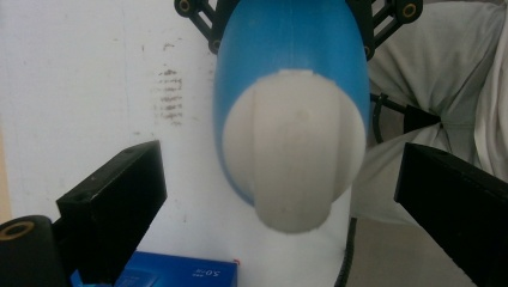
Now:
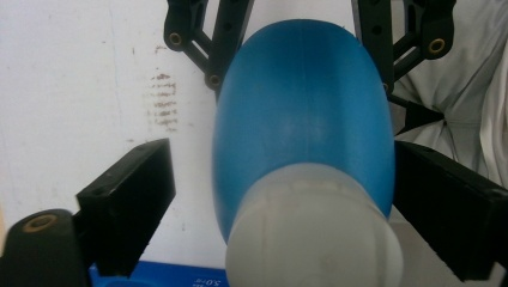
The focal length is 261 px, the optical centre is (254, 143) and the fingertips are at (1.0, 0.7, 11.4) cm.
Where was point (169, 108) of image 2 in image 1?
[175, 102]
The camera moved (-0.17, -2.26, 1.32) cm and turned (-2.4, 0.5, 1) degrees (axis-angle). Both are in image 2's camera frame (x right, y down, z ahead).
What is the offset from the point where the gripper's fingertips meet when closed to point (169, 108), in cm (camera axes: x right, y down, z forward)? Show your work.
Match in image 1: (175, 102)
Lens distortion: small
With the camera's turn undone = (175, 102) rotated by (2.4, -0.5, -1) degrees = (171, 92)
Parallax in y = 92 - 108 = -16 px
Pixels from centre = 92 - 143 = -51 px
Depth = (focal length * move down - pixels from centre * move ahead) / parallax = (261 * (-2.26) - (-51) * 1.32) / (-16) = (-589.86 - (-67.32)) / (-16) = -522.54 / (-16) = 32.7 cm
Right of the camera = (x - centre x) * depth / focal length = (169 - 254) * 32.7 / 261 = -10.6 cm
Down from the camera = (y - centre y) * depth / focal length = (108 - 143) * 32.7 / 261 = -4.4 cm
Offset = (right, down, depth) - fingertips = (-10.6, -4.4, 32.7) - (1.0, 0.7, 11.4) = (-11.6, -5.1, 21.3) cm
Between the fingers? no
